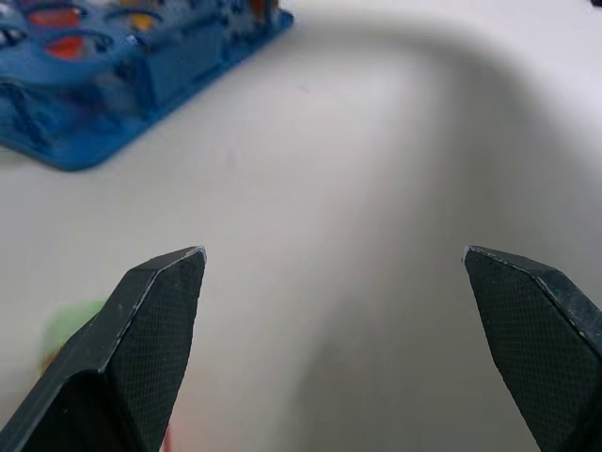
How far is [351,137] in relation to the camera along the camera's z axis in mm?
219

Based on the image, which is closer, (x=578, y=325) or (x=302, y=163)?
(x=578, y=325)

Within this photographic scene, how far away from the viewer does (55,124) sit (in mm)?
174

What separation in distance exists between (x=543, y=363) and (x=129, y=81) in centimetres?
20.4

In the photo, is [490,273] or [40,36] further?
[40,36]

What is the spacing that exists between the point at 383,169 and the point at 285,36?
0.592 ft

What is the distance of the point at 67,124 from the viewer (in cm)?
17.8

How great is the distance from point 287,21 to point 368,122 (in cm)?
15.5

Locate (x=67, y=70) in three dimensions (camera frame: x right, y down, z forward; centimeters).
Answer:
(-10.1, -6.8, 15.9)

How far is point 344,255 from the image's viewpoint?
0.517 ft

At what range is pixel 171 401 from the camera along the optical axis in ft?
0.245

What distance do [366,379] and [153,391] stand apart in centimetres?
7.5

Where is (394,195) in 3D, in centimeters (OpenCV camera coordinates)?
(4.7, -1.6, 18.7)

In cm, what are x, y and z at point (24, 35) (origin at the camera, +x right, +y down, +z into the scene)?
(-12.9, -8.9, 17.1)

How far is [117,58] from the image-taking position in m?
0.169

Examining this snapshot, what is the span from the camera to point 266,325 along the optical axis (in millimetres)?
131

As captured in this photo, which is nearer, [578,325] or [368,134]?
[578,325]

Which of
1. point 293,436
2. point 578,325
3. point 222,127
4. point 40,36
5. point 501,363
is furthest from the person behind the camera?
point 222,127

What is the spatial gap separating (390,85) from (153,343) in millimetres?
251

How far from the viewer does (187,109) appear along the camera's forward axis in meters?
0.227

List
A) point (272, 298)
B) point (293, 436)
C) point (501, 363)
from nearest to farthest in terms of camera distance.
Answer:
point (501, 363) < point (293, 436) < point (272, 298)

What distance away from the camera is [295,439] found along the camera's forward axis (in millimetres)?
107

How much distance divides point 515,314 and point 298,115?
0.601 feet
